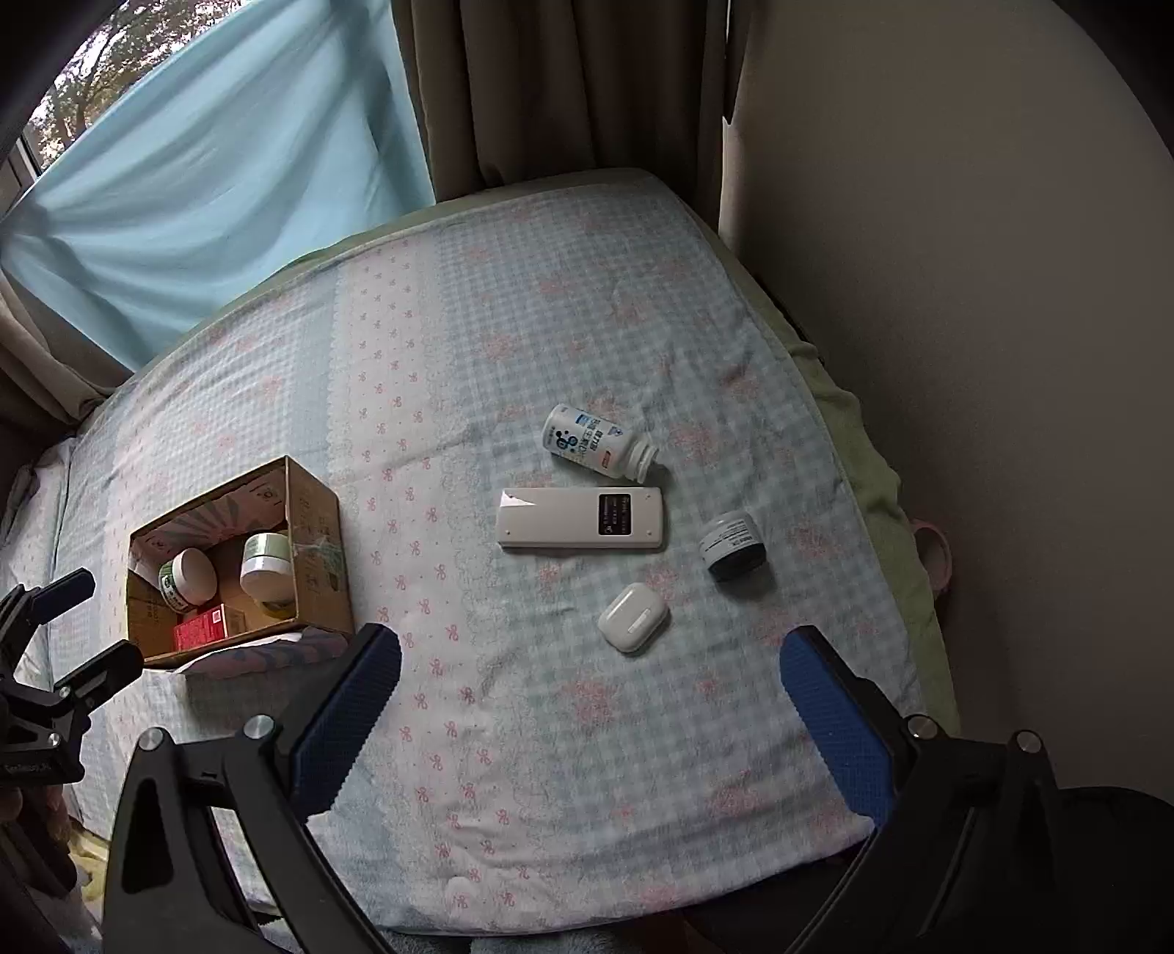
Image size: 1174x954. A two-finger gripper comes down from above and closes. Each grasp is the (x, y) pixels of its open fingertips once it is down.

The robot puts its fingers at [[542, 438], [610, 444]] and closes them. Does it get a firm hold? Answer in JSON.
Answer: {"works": false, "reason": "finger_hits_object"}

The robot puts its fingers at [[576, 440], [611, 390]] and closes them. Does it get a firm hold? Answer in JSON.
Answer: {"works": false, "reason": "finger_hits_object"}

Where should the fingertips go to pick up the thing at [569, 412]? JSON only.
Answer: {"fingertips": [[593, 491], [625, 420]]}

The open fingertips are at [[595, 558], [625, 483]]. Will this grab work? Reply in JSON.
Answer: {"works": false, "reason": "blocked"}

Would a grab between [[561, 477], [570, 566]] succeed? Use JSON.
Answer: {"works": true}

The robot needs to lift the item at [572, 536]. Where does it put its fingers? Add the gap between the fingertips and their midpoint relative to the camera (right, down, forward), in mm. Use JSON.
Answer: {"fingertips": [[579, 560], [582, 483]], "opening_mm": 77, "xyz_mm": [-6, 17, 423]}

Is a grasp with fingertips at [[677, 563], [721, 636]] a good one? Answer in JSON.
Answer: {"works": false, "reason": "misses"}

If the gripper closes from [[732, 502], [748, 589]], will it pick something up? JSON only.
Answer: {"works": true}

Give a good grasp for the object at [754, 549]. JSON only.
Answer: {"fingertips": [[709, 512], [750, 583]]}

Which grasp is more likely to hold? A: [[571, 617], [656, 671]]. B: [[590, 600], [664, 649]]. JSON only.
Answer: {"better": "B", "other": "slips"}

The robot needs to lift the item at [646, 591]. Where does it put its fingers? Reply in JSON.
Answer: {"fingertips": [[602, 657], [665, 580]]}

